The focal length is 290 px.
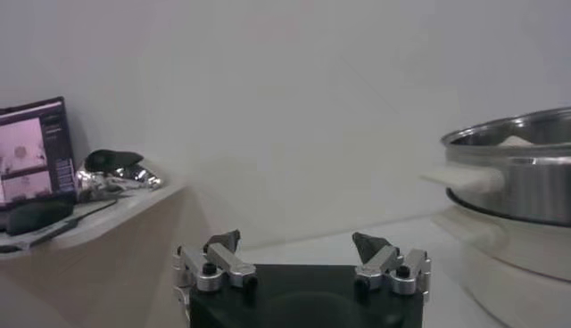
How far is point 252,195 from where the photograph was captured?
2.374 ft

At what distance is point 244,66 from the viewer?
67.6 centimetres

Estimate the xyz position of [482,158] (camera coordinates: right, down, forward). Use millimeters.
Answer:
(203, -7, 302)

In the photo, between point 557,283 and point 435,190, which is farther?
point 435,190

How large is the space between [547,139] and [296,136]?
0.45 m

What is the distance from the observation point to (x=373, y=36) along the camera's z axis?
648 millimetres

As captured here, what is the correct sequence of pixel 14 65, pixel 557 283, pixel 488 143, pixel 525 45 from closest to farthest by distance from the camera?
pixel 557 283
pixel 488 143
pixel 525 45
pixel 14 65

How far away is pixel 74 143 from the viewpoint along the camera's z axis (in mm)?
724

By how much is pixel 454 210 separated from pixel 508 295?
10.2cm

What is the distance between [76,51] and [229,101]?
0.39 metres

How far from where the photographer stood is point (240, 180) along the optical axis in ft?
2.36

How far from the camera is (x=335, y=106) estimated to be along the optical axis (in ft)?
2.22

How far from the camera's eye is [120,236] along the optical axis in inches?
30.06

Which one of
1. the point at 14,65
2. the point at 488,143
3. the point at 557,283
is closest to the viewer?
the point at 557,283

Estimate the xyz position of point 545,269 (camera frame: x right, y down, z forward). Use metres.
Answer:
(0.244, 0.099, 0.275)

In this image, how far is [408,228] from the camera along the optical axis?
0.66 metres

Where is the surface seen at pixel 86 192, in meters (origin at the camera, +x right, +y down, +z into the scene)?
(-0.454, 0.061, 0.661)

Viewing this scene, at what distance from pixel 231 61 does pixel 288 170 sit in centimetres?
28.6

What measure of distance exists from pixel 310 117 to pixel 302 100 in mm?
42

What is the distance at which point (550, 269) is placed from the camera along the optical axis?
0.27 m

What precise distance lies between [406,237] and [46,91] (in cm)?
91.0

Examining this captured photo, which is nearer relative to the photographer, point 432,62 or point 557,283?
point 557,283
